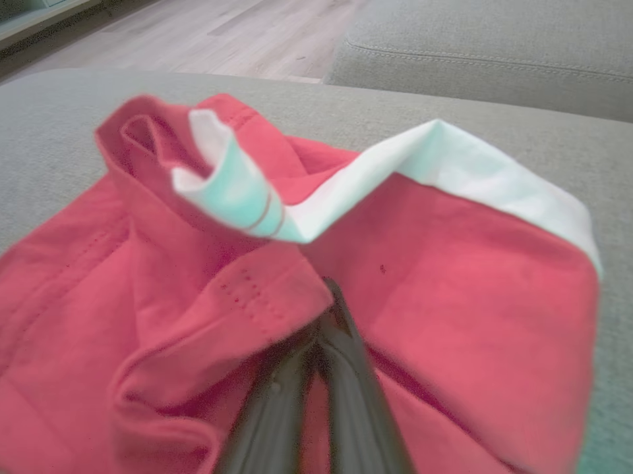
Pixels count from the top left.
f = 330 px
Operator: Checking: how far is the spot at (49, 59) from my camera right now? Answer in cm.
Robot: Close to 165.9 cm.
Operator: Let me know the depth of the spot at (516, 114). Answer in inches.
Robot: 8.2 in, roughly.
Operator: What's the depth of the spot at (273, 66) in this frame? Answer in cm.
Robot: That's 125.9 cm.
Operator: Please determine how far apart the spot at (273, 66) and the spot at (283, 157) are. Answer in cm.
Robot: Somewhere around 129.6 cm.
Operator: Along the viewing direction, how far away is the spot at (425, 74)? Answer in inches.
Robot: That's 15.8 in.
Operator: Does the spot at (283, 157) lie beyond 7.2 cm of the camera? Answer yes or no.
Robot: Yes
